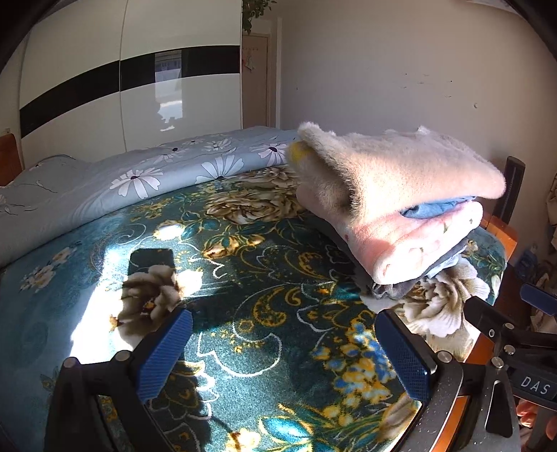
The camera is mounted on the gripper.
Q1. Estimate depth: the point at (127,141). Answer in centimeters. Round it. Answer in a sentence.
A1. In this image, the depth of the point at (127,141) is roughly 139 centimeters.

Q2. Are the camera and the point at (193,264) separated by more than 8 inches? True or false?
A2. True.

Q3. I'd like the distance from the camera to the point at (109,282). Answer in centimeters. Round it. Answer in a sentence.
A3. Along the camera's viewing axis, the point at (109,282) is 28 centimeters out.

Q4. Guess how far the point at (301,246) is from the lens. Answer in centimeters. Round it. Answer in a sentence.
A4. From where the picture was taken, the point at (301,246) is about 35 centimeters away.

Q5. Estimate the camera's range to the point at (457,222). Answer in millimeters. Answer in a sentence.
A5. The point at (457,222) is at a depth of 232 millimeters.

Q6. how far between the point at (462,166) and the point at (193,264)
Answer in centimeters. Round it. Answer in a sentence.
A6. As the crow flies, the point at (462,166) to the point at (193,264) is 40 centimeters.

